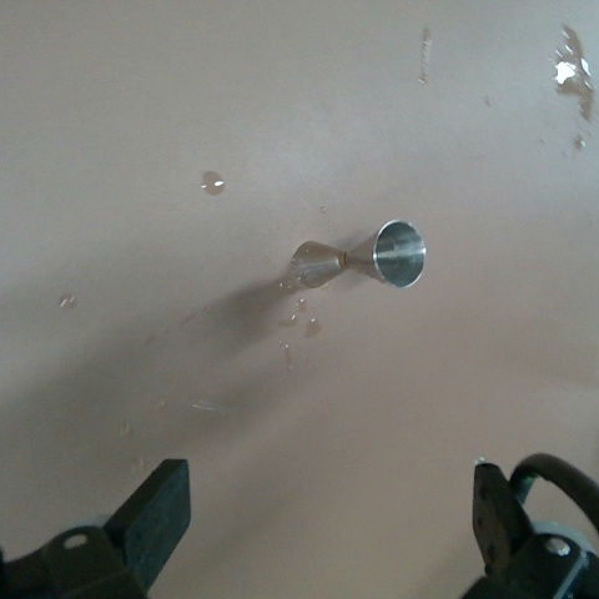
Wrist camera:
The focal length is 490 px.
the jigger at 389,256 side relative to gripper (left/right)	right
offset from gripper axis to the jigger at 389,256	1.2 inches to the right, 3.2 inches up
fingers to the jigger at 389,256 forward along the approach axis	7.9 inches
